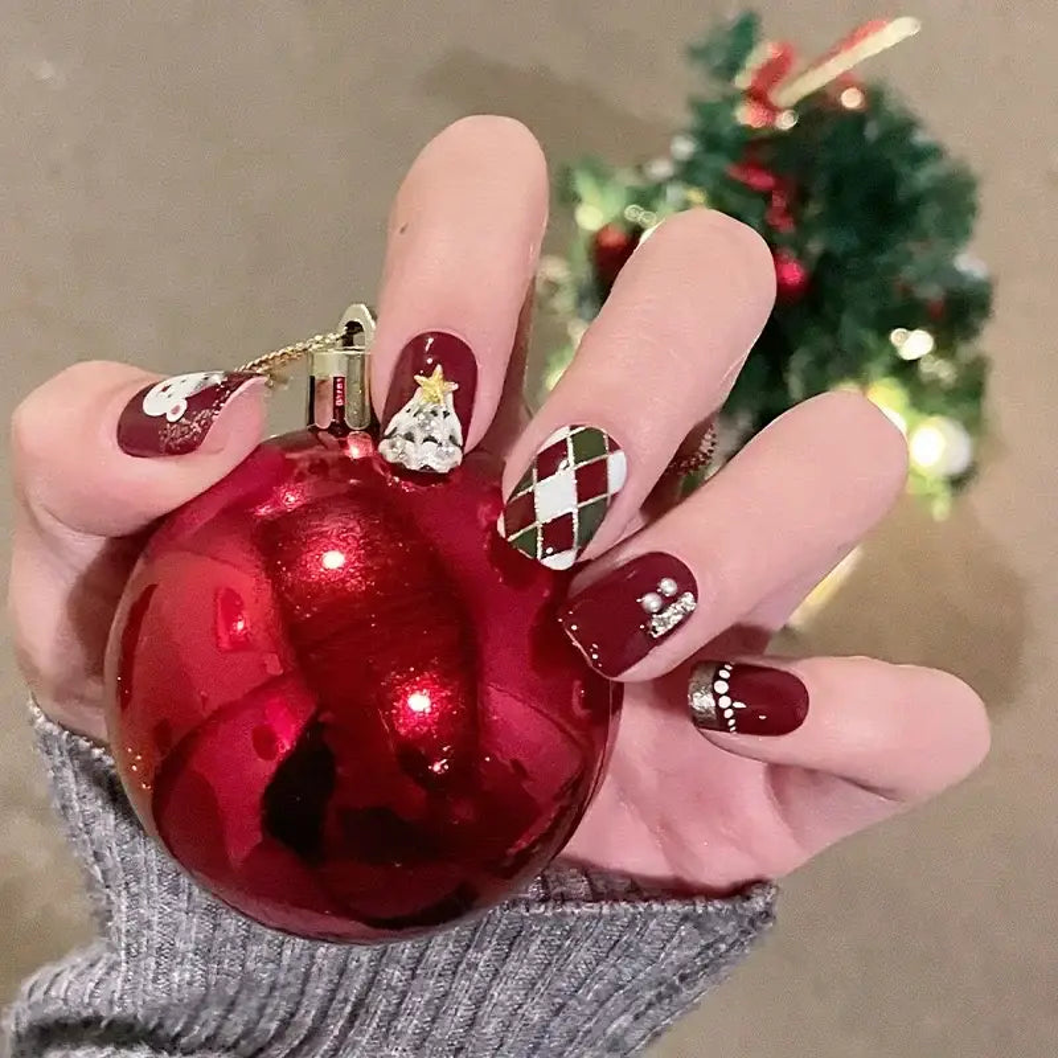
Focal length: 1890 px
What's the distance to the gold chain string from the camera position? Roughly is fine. Close to 0.26 m.
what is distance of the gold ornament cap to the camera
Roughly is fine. Close to 0.24 m.
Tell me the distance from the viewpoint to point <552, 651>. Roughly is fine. About 0.22 m from the camera.
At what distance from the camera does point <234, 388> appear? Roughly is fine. 0.24 m.
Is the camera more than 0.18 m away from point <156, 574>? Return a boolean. True
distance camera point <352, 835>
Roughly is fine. About 0.21 m.
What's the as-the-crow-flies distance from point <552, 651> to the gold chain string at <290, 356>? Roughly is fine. Estimated: 0.06 m.
